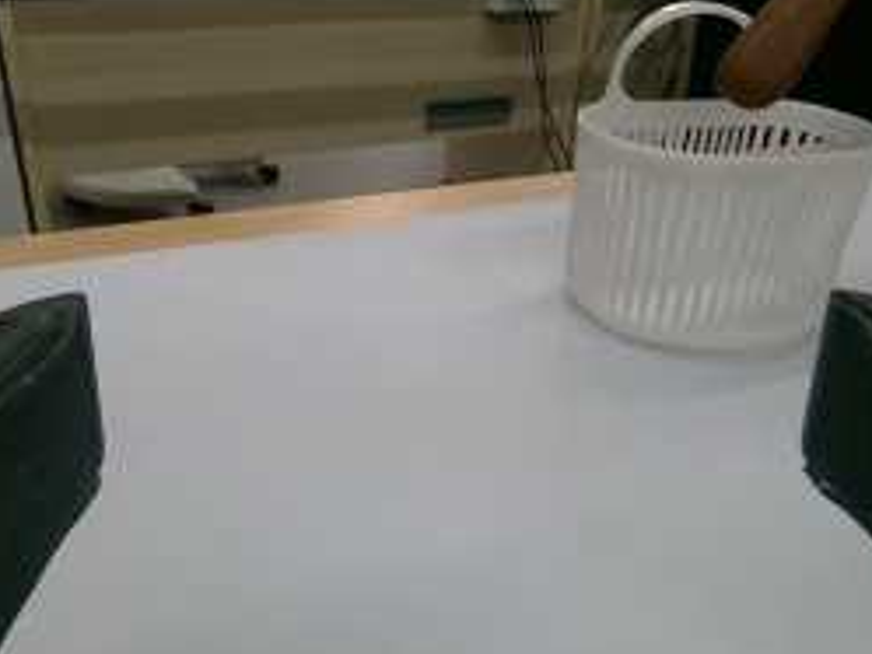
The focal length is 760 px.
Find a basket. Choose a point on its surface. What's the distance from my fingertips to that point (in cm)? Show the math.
Where the fingertips would meet: at (433, 327), depth ≈ 11.4 cm
Basket: at (719, 187), depth ≈ 30.4 cm
Forward = object depth - fingertip depth = 30.4 - 11.4 = 19.0 cm
Right of the fingertips ≈ 13.1 cm
Down from the fingertips ≈ -4.3 cm
Distance = √(forward² + right² + down²) = √(19.0² + 13.1² + (-4.3)²) = 23.5 cm
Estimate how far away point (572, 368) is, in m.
0.332
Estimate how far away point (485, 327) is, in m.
0.363
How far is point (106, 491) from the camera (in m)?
0.259
